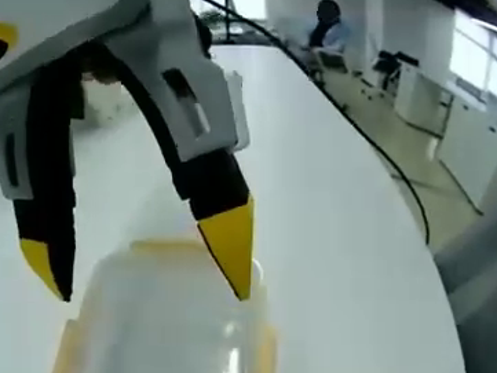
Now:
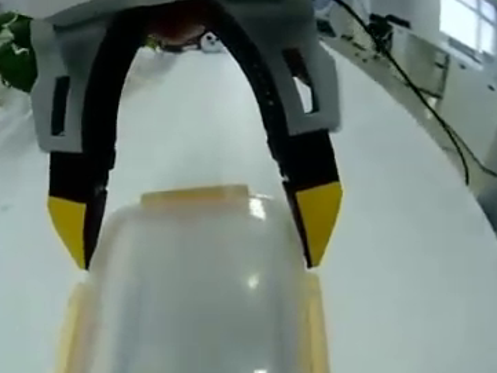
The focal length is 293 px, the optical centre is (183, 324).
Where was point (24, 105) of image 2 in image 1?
hidden
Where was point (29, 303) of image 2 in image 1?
out of view
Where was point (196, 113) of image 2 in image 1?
[151, 163]
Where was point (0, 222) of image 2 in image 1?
out of view
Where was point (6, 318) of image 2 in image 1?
out of view
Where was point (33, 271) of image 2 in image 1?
out of view
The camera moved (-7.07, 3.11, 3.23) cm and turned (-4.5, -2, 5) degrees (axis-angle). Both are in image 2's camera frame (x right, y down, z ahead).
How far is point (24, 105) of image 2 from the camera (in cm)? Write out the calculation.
In image 1: hidden, so can't triangulate
Depth by eye ≈ 50.7 cm
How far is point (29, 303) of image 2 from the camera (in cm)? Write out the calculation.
In image 1: out of view, so can't triangulate
Depth by eye ≈ 23.9 cm
